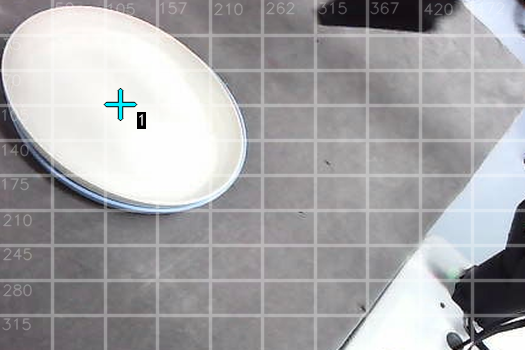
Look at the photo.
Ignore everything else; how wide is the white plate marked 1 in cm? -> 20.8 centimeters.
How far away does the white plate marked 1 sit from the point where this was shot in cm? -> 49.0 centimeters.
